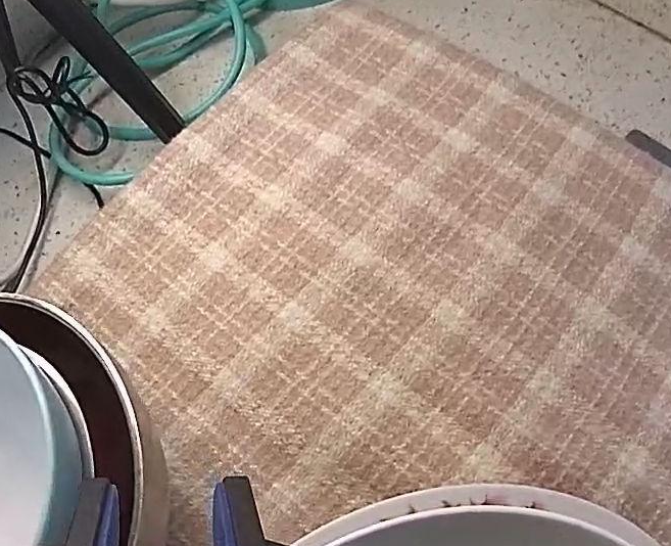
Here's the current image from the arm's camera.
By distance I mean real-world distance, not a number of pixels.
line length the point at (310,358) to the point at (25,379)	11.9 centimetres.
the point at (25,379) camera range	16.1 centimetres.
depth at the point at (613,108)	34.0 centimetres.
nearer of the point at (63,218) and the point at (61,475)	The point at (61,475).
Euclidean distance the point at (61,475) to the point at (299,363)	11.5 centimetres.
the point at (531,390) depth (from camera)	23.5 centimetres.
